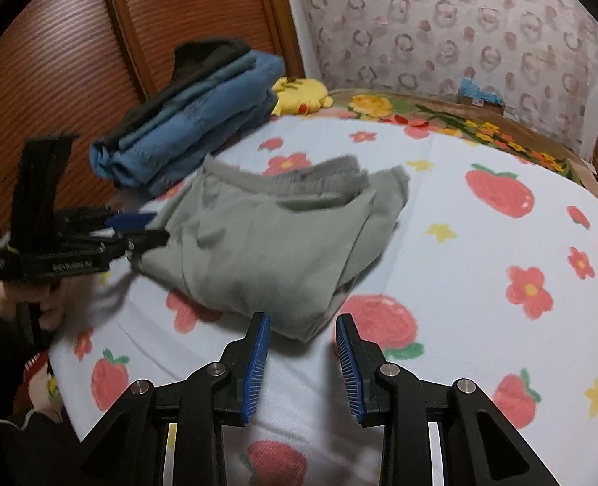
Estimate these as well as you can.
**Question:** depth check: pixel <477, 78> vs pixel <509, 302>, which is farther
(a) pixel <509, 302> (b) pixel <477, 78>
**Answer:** (b)

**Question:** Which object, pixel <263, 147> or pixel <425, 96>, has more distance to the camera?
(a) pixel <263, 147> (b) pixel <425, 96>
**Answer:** (b)

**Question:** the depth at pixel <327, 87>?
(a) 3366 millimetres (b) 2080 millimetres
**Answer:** (b)

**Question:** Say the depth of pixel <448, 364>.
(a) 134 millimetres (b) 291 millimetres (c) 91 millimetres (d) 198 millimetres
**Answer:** (a)

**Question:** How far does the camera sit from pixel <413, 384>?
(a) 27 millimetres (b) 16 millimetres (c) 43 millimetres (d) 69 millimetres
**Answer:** (d)

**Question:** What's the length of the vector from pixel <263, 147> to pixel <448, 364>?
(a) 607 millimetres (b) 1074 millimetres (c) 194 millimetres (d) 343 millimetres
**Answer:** (d)

